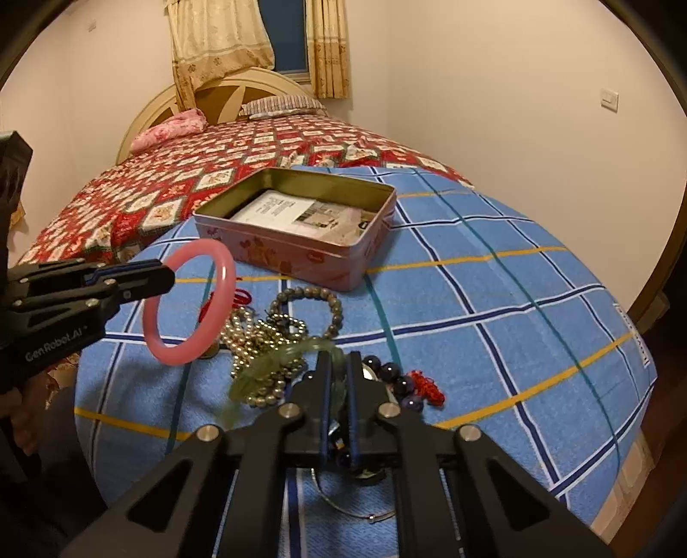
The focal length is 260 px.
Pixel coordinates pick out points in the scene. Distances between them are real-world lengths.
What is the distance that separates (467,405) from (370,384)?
0.322ft

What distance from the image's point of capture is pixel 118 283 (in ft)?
0.354

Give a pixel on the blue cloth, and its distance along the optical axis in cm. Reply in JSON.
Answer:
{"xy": [515, 322], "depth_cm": 18.8}

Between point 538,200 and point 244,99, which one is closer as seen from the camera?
point 538,200

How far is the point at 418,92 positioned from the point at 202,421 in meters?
2.248

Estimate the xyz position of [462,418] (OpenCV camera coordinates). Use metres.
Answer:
(0.081, 0.080, 0.139)

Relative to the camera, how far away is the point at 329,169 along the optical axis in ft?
1.401

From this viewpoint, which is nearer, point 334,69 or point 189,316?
point 189,316

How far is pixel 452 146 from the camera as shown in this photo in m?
1.427

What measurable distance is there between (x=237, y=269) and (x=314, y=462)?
22.2 centimetres

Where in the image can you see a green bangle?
(275, 364)

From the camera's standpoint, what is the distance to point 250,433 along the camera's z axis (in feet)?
0.212

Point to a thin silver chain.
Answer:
[357,511]

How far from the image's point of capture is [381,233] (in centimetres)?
26.5

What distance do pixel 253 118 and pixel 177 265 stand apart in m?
1.860

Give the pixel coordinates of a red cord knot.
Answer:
[424, 384]

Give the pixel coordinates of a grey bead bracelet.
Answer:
[333, 309]

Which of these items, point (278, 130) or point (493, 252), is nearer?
point (493, 252)

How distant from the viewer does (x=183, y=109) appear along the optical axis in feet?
4.838

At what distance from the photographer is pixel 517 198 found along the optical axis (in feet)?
3.521

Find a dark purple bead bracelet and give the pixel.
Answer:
(394, 375)

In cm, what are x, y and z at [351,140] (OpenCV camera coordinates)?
(5.1, -47.0, 71.6)

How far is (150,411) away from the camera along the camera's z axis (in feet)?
0.441
